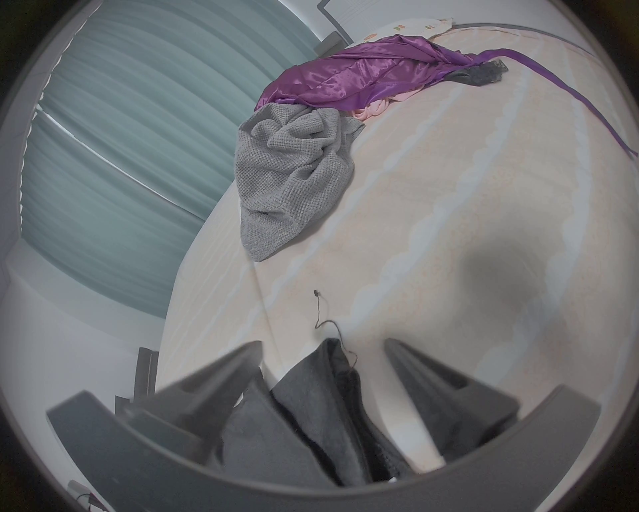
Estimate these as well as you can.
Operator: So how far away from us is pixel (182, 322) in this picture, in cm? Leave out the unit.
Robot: 41
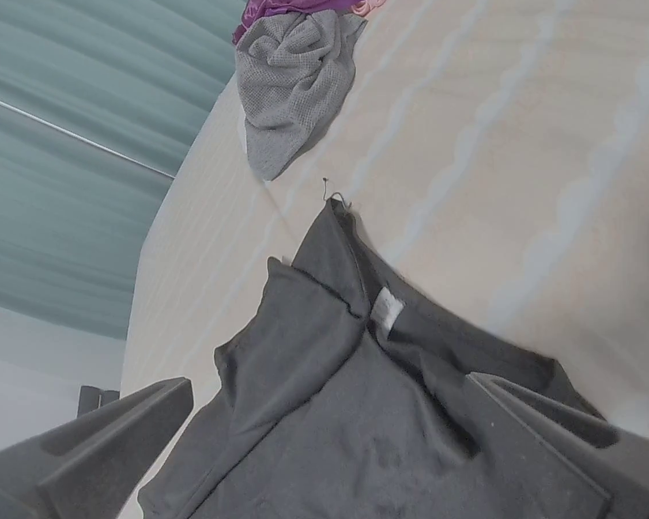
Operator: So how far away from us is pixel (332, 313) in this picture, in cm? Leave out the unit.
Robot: 19
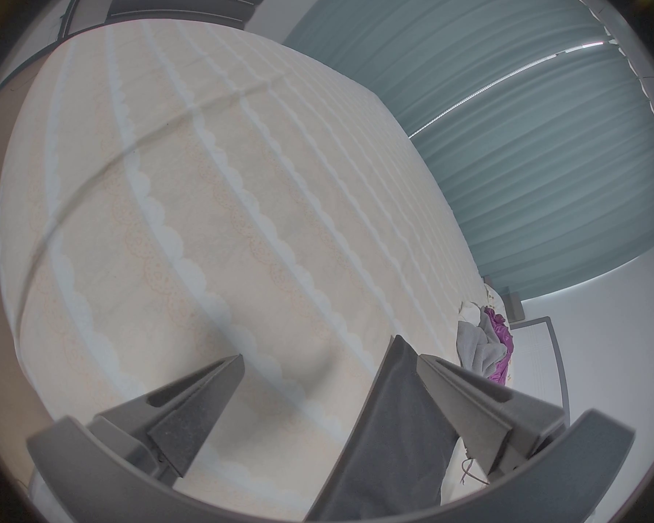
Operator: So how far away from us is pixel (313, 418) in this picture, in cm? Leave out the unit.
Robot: 13
